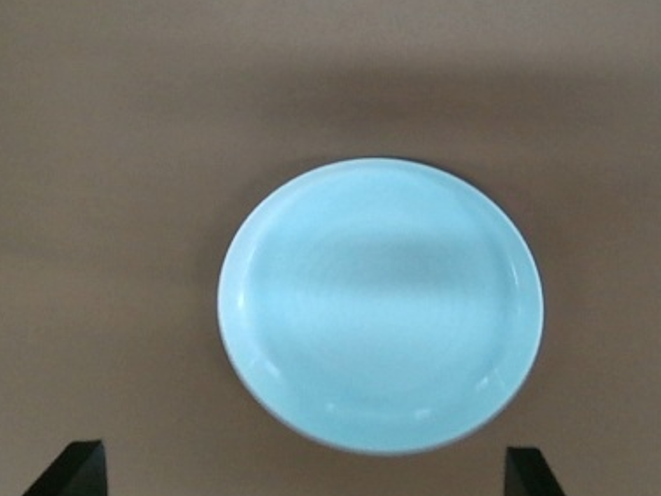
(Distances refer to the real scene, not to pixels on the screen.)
1. Can you estimate how far the spot at 218,116 is from the spot at 193,325?
~13.0 centimetres
2. Am I right that the spot at 416,44 is closer to the camera than the spot at 102,340, or not? Answer yes or no.
Yes.
3. How much distance separates the camera from the spot at 218,116?
Roughly 36.8 centimetres.
4. What's the spatial distance between the spot at 653,134 and the spot at 102,340?
Approximately 34.0 centimetres.
5. As seen in the photo, which lies farther from the camera: the spot at 653,134 or the spot at 172,467?
It would be the spot at 172,467.
6. What is the distance between the camera and the spot at 193,325?
Looks like 41.7 centimetres.
